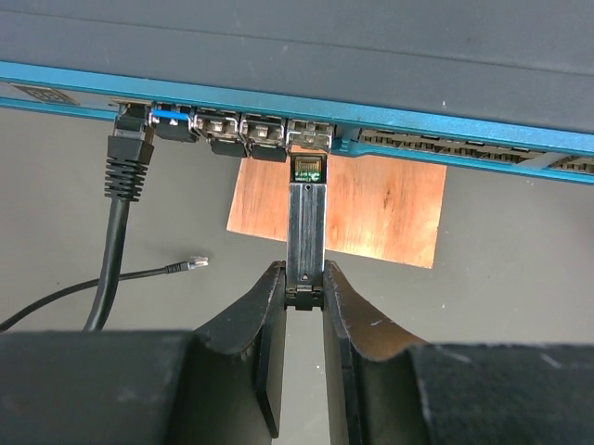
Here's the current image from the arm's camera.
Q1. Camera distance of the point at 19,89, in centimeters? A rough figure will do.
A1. 13 centimeters

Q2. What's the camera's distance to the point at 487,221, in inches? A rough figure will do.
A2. 16 inches

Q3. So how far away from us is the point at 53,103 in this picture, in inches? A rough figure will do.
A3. 6 inches

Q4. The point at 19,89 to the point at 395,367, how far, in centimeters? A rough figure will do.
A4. 15 centimeters

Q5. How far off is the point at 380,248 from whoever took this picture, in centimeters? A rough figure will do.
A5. 39 centimeters

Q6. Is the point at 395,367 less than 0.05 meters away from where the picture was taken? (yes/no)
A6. Yes

